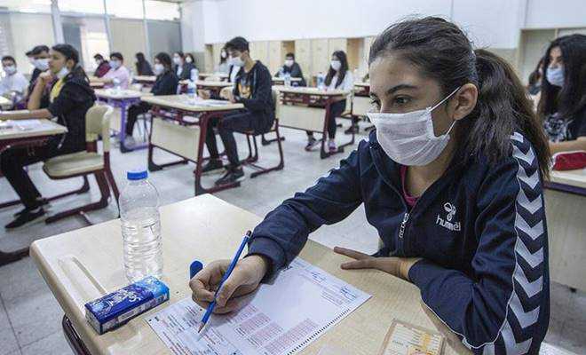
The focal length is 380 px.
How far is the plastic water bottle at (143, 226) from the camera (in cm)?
97.2
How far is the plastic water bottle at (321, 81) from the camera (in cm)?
597.7
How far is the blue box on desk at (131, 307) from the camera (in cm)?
65.8
